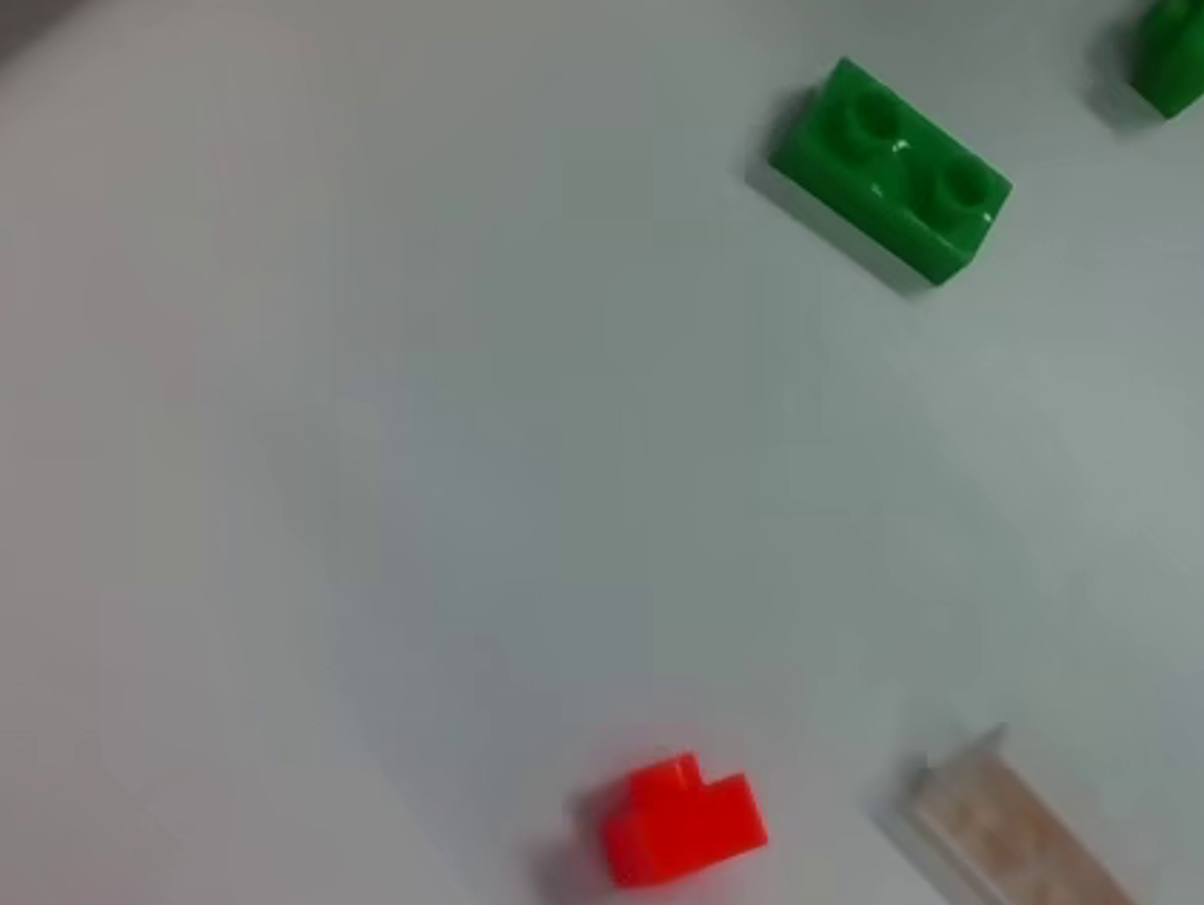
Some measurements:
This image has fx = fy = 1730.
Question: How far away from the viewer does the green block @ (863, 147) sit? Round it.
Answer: 24 cm.

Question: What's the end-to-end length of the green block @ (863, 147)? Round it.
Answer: around 3 cm

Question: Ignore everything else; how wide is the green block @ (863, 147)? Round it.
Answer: Something like 2 cm.

